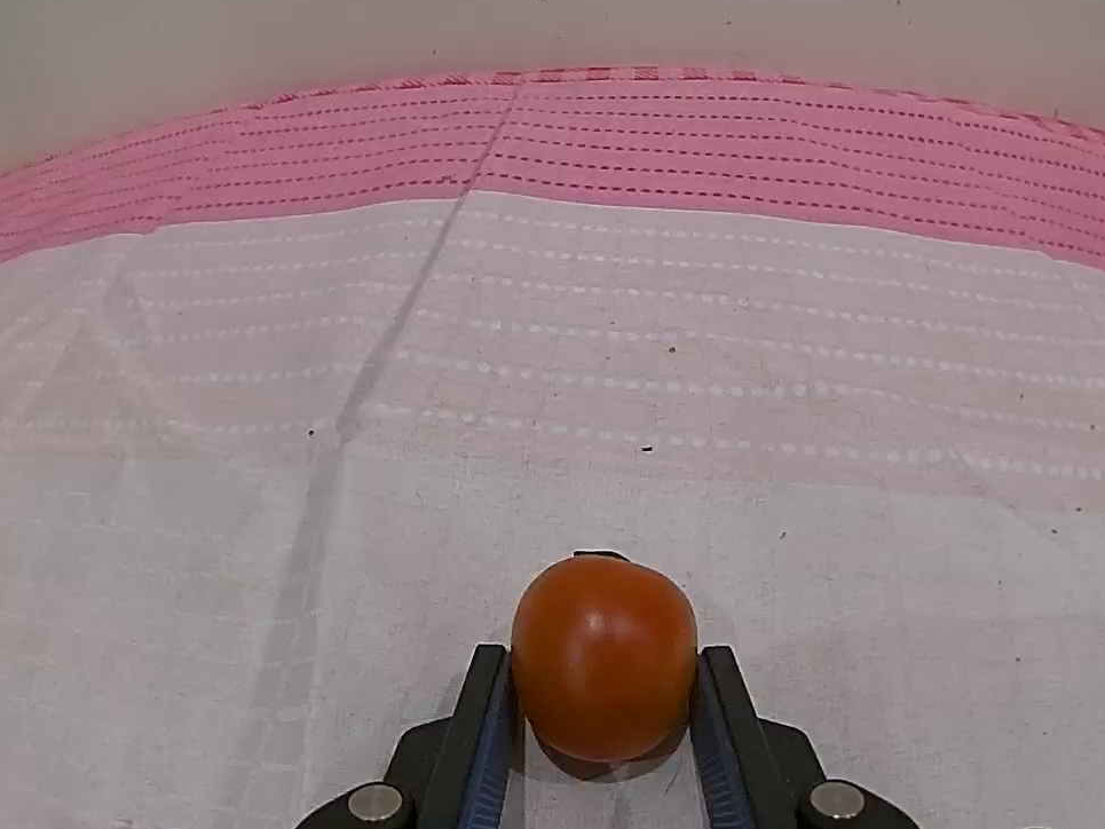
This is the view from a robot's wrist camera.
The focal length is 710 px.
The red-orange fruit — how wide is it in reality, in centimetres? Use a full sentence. The real-world width of the red-orange fruit is close to 3.0 centimeters.
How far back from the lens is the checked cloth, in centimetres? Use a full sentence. Looking through the camera, the checked cloth is about 18.6 centimeters away.
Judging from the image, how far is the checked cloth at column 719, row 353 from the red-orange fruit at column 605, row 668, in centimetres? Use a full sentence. The actual distance between the checked cloth and the red-orange fruit is close to 10.8 centimeters.
